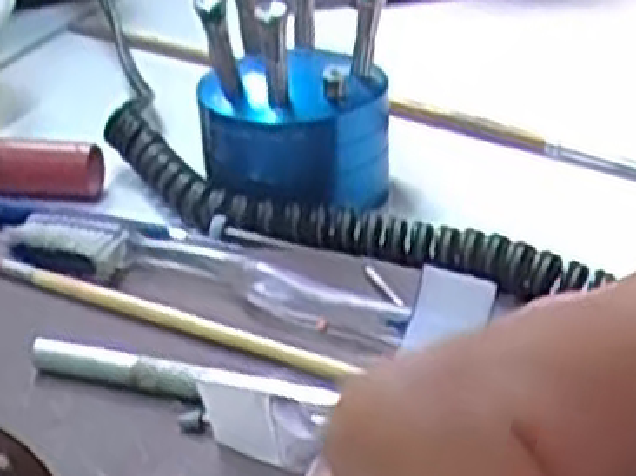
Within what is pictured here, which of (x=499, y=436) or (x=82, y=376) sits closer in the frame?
(x=499, y=436)

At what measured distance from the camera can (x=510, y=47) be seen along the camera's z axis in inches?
23.22

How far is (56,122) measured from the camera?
47.1cm

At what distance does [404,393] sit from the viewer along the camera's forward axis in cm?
10.5

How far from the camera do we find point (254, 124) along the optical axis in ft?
1.194

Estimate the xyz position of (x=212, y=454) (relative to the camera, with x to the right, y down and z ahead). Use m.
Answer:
(-0.024, 0.049, 0.275)

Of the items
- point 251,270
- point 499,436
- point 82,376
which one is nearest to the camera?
point 499,436

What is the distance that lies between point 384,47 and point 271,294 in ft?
0.952

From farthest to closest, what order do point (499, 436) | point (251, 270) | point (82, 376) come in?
point (251, 270)
point (82, 376)
point (499, 436)

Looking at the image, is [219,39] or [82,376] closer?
[82,376]

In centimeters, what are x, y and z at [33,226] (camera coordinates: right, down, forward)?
(-8.2, -0.3, 35.6)

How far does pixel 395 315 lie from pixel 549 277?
4.6cm

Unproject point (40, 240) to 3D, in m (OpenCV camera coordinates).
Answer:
(-0.078, 0.001, 0.348)

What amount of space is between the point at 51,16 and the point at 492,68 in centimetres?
20.8

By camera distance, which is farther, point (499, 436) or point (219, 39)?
point (219, 39)

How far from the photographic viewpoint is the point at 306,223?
35.7cm

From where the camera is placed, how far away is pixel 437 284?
0.303m

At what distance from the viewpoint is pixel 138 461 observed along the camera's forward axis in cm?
27.4

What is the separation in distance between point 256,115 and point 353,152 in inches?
1.23

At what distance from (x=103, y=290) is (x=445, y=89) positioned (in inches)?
12.35

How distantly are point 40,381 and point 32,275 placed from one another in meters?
0.050

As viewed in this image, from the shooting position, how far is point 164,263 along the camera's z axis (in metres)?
0.347

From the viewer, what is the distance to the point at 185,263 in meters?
0.345
